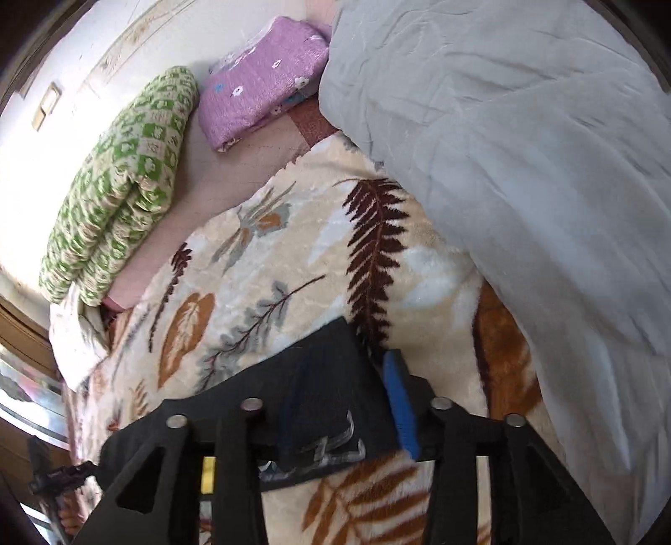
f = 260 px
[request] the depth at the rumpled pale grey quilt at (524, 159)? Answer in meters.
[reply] 0.07 meters
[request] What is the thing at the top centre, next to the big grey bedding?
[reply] It is a folded purple cloth with small white flowers on it.
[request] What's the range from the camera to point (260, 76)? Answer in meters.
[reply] 0.28 meters
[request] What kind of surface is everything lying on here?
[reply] A bed with a leaf-patterned blanket
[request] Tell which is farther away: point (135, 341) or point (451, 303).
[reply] Point (135, 341)
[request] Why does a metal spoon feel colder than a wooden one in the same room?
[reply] Metal conducts heat away from your hand faster than wood does.
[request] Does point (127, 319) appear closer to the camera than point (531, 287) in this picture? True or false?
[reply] False
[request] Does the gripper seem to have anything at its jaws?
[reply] Its jaws are over a piece of black fabric, though it's unclear whether they are gripping it.
